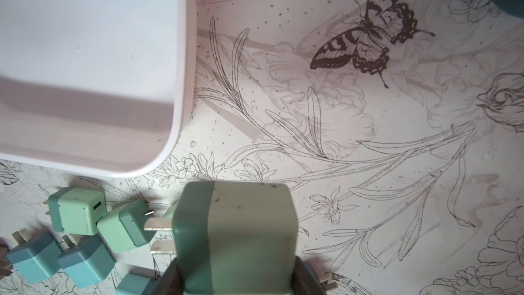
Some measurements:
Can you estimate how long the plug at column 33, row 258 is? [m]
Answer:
0.066 meters
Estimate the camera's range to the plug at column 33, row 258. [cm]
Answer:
24.3 centimeters
